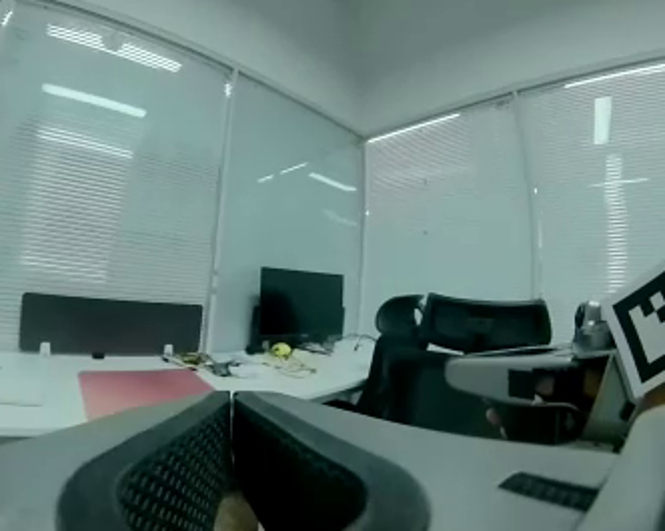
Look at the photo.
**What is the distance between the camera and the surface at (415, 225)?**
Its depth is about 2156 millimeters.

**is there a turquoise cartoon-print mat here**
no

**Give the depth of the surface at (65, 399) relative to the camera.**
Depth: 556 millimeters.

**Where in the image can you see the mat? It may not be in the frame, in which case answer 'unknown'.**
(143, 389)

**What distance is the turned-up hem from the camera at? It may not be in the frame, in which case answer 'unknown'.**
unknown

